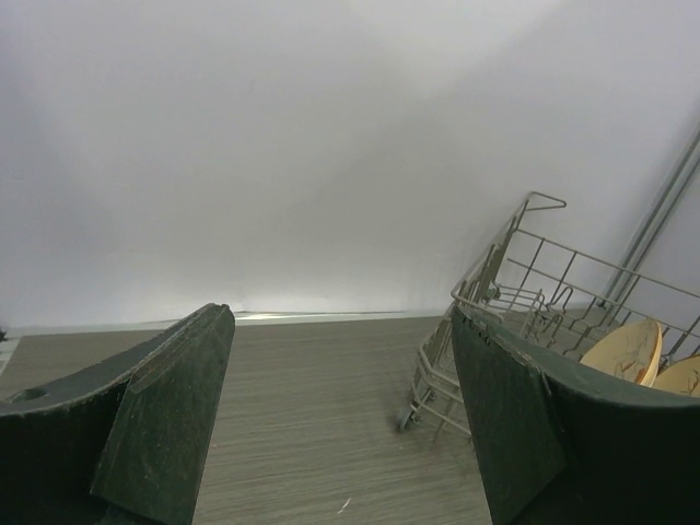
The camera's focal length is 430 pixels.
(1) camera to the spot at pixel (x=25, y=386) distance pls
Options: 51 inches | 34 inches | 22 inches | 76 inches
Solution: 22 inches
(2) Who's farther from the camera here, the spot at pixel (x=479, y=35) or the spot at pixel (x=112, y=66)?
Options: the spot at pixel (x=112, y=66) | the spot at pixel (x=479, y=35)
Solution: the spot at pixel (x=479, y=35)
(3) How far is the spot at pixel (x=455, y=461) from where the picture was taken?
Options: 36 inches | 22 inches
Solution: 22 inches
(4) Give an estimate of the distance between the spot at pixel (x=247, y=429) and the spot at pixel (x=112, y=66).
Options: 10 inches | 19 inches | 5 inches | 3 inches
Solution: 19 inches
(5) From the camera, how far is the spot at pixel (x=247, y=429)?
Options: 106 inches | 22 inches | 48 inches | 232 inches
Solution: 22 inches
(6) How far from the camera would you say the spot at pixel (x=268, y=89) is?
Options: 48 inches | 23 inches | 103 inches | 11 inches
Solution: 23 inches
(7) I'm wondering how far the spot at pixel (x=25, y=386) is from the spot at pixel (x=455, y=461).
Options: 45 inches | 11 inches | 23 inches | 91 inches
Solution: 23 inches
